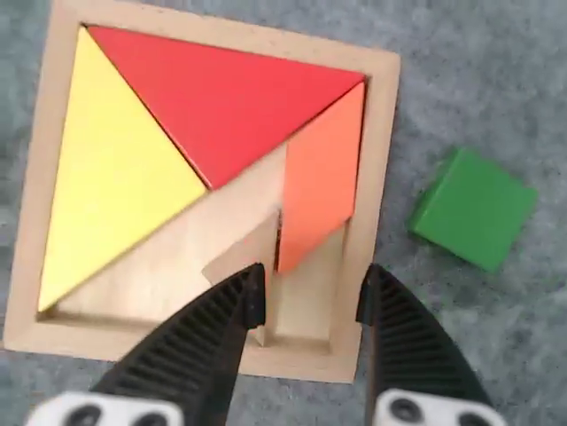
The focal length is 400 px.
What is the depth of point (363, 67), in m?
0.148
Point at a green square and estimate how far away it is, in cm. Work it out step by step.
Position in the image: (472, 208)
Edges: (430, 183), (517, 235)
Size in the image = sqrt((517 - 430)^2 + (235 - 183)^2) = 101 px
True size: about 3.8 cm
Distance = focal length * true size / size in the image = 400 * 3.8 / 101 = 15.0 cm
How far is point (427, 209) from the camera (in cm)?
14.9
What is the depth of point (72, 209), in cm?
13.7
